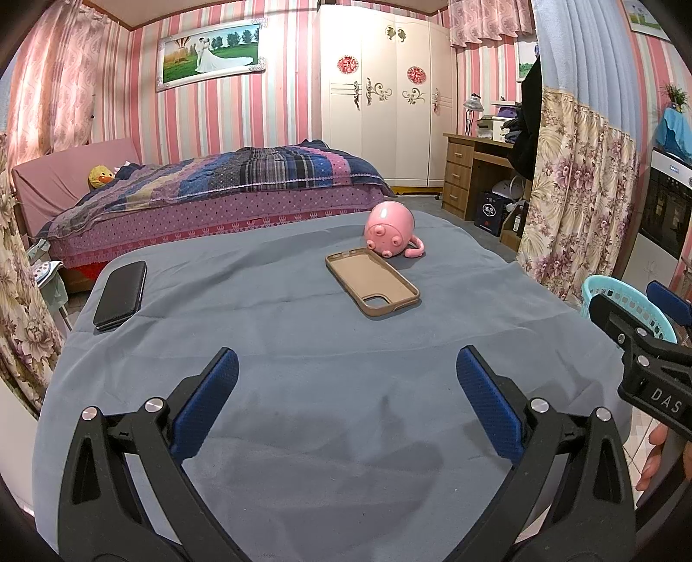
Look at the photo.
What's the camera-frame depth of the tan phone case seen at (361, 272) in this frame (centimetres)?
36.8 cm
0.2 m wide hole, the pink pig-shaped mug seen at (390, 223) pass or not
yes
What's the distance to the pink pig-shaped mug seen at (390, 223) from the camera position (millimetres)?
384 mm
